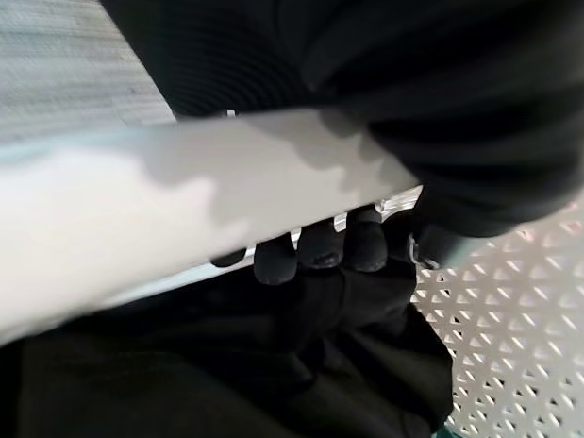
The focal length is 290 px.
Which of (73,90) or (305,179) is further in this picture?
(73,90)

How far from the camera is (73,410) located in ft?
0.40

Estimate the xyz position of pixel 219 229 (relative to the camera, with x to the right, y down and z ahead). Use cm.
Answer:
(-1.6, 0.2, 6.4)

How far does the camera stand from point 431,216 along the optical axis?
85 mm

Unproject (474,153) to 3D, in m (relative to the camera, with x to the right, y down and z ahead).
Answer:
(0.036, -0.013, 0.057)

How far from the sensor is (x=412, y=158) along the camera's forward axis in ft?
0.22

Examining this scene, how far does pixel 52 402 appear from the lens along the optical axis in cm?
12.3

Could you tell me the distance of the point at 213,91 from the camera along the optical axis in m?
0.07

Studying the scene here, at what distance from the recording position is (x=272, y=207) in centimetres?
6.7

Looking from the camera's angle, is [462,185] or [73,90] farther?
[73,90]

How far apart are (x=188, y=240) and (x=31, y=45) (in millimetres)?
858

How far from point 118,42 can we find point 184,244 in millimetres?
971

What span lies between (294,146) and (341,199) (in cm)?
2.0

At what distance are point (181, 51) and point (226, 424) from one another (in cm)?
14.1

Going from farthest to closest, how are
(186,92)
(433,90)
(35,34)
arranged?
(35,34) > (186,92) > (433,90)

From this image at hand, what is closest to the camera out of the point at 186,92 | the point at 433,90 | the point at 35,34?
the point at 433,90

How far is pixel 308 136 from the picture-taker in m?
0.07

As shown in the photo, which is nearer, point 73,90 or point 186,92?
point 186,92

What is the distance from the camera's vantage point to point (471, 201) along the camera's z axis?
0.07 meters

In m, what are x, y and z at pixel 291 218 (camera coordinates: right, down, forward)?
(0.000, 0.000, 0.072)

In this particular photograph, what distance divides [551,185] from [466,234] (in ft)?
0.09

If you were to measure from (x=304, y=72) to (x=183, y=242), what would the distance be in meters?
0.04

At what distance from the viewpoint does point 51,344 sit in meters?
0.14
